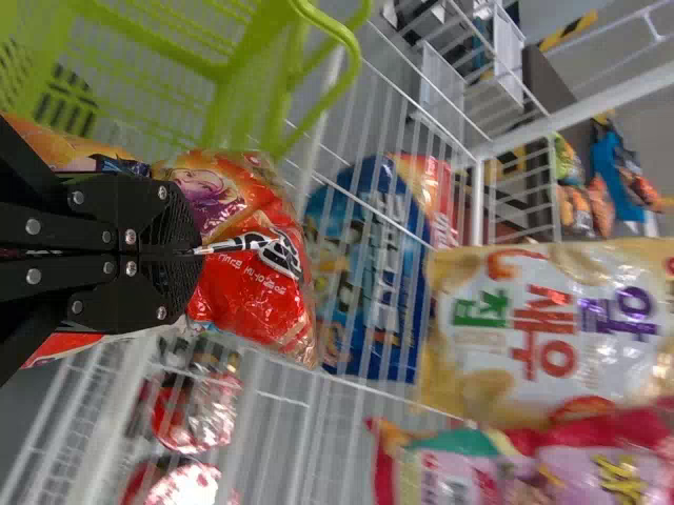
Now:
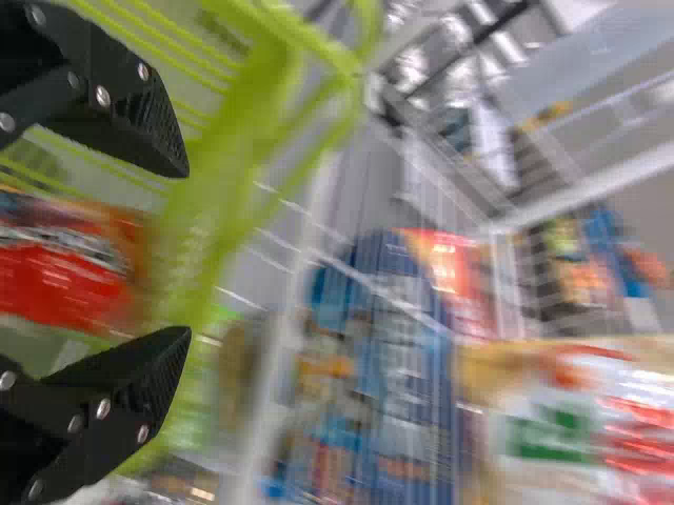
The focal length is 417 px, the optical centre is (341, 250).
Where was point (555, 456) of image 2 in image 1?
[485, 323]
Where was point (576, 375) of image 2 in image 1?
[509, 269]
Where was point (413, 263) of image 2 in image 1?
[403, 184]
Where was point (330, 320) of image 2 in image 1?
[330, 229]
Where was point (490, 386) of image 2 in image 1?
[445, 278]
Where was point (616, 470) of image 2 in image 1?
[526, 332]
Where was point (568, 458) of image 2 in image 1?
[494, 325]
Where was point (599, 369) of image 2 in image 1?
[527, 266]
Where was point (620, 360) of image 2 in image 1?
[544, 259]
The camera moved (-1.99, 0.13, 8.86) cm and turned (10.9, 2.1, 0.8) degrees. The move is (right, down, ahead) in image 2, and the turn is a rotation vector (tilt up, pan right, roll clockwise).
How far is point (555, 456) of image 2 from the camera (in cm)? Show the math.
Match in image 1: (485, 323)
Lens distortion: small
Without the rotation = (485, 323) rotated by (-10.9, -2.1, -0.8) degrees = (477, 405)
Parallax in x = 477 - 555 = -78 px
Pixels from centre = 477 - 341 = 136 px
Depth = (focal length * move right - pixels from centre * move ahead) / parallax = (417 * (-1.99) - 136 * 8.86) / (-78) = (-829.83 - 1204.96) / (-78) = -2034.79 / (-78) = 26.1 cm
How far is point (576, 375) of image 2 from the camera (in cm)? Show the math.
Match in image 1: (509, 269)
Lens distortion: small
Without the rotation = (509, 269) rotated by (-10.9, -2.1, -0.8) degrees = (496, 347)
Parallax in x = 496 - 576 = -80 px
Pixels from centre = 496 - 341 = 155 px
Depth = (focal length * move right - pixels from centre * move ahead) / parallax = (417 * (-1.99) - 155 * 8.86) / (-80) = (-829.83 - 1373.3) / (-80) = -2203.13 / (-80) = 27.5 cm
